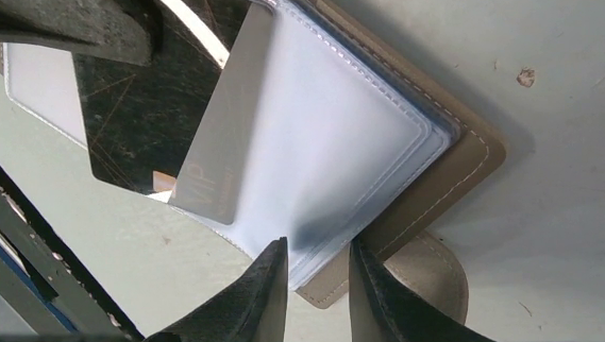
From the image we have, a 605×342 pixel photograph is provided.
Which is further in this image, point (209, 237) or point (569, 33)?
point (209, 237)

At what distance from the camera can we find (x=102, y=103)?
5.61 inches

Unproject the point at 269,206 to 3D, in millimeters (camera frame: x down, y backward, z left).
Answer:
(12, -148, 10)

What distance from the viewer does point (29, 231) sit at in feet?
0.88

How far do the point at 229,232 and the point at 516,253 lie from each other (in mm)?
95

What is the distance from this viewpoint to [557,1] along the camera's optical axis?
0.301ft

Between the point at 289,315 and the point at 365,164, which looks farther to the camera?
the point at 289,315

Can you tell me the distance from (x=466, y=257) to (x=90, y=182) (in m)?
0.17

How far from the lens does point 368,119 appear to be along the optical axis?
0.12 m

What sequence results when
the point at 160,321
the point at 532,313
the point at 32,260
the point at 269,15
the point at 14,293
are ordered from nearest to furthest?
the point at 269,15, the point at 532,313, the point at 160,321, the point at 32,260, the point at 14,293

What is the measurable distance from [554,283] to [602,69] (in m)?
0.06

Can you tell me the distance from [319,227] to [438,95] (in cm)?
5.5

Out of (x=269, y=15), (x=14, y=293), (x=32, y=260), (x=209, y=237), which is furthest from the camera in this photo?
(x=14, y=293)

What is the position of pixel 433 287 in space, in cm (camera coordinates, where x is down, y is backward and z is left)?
(3.6, -13.9, -4.1)

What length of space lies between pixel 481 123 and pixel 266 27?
2.27 inches

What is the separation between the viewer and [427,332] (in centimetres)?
7.5

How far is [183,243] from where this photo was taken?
0.20m

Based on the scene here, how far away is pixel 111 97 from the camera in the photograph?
5.51 inches

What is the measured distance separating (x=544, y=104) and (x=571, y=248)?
0.04 m

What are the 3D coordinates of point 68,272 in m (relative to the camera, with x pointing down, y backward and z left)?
(0.060, -0.273, 0.138)

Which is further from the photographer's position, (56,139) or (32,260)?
(32,260)

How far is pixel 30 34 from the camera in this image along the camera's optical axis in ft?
0.38

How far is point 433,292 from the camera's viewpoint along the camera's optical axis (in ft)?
0.46
